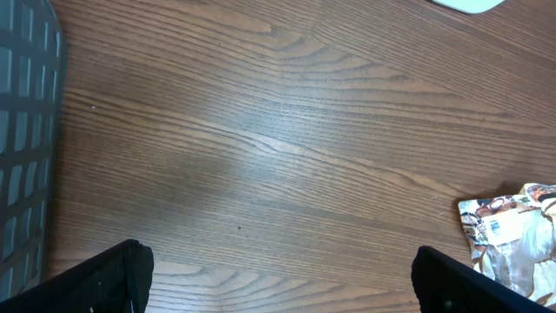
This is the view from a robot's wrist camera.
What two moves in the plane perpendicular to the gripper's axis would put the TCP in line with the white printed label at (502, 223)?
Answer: 30.1 cm right, 17.3 cm down
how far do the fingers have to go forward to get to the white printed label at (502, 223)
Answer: 23.0 cm
